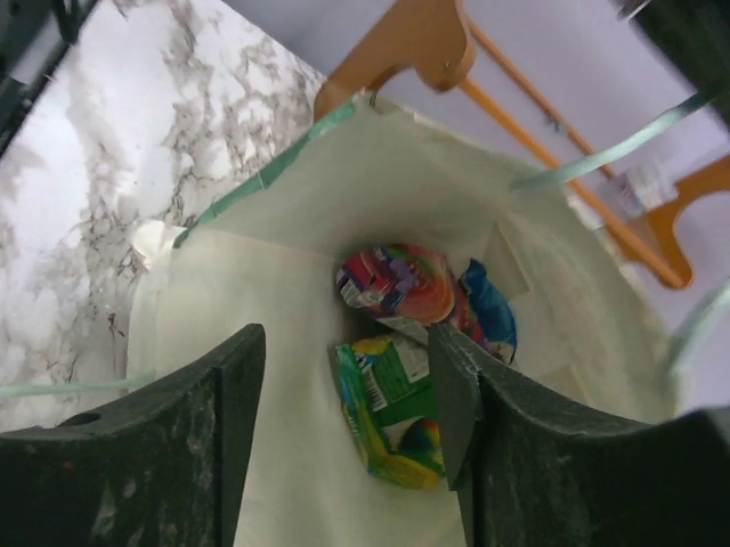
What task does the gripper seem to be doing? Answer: Packing or unpacking a bag
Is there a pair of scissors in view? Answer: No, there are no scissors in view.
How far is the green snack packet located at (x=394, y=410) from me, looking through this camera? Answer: Roughly 306 millimeters.
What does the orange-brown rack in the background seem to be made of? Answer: The rack seems to be made of wood.
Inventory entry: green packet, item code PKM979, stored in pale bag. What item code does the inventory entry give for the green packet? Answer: PKM979
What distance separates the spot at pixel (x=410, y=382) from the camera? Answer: Roughly 313 millimeters.
